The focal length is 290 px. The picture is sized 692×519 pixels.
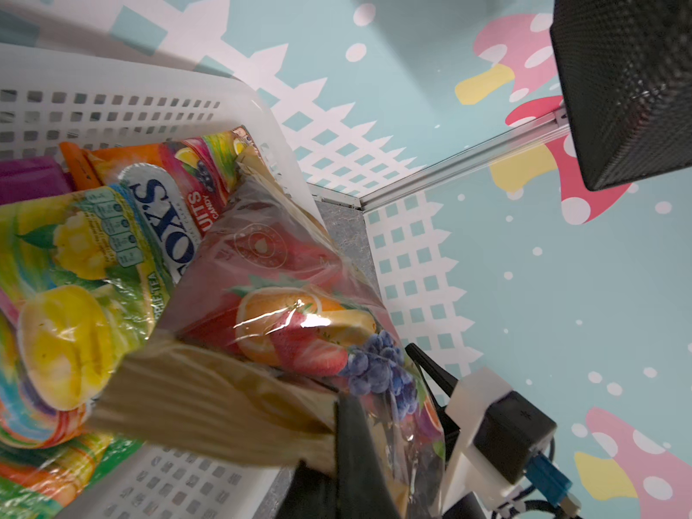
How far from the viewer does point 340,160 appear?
0.492 metres

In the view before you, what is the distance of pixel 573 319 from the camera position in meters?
0.533

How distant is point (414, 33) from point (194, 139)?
22.6 centimetres

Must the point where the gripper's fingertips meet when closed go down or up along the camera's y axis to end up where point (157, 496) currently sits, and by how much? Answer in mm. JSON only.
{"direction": "down", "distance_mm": 94}

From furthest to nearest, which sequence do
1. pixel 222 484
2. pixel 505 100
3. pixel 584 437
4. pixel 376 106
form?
pixel 584 437, pixel 505 100, pixel 376 106, pixel 222 484

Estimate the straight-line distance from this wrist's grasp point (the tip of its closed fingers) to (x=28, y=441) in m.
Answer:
0.130

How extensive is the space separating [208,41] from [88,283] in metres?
0.201

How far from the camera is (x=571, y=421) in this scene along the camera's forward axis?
0.538 meters

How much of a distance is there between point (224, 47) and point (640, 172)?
350mm

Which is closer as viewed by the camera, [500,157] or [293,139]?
[293,139]

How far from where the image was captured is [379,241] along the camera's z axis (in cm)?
73.2

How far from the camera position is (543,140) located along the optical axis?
0.547 meters

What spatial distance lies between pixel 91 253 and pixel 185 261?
4.9 cm

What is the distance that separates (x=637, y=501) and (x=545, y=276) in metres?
0.356

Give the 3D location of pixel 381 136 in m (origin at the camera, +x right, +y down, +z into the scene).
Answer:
(0.054, -0.181, 0.452)

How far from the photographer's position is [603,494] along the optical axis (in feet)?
1.698

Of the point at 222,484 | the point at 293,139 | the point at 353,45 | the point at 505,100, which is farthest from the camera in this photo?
the point at 505,100

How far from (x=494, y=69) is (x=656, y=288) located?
419mm

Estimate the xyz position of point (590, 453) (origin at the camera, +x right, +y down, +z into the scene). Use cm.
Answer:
(42.0, 31.4, 52.5)

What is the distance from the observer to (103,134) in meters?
0.195

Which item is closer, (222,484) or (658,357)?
(222,484)

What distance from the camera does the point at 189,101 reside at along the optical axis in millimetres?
231

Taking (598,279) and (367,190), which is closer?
(598,279)

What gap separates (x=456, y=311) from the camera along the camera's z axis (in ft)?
2.089

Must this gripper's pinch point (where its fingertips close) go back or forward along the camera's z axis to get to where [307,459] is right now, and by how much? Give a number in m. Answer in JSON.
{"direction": "back", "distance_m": 0.028}

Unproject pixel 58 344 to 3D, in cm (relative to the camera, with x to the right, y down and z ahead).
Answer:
(-12.9, 3.6, 12.6)

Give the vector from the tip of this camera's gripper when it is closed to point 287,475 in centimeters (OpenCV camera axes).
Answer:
(-6.3, 18.0, 23.4)
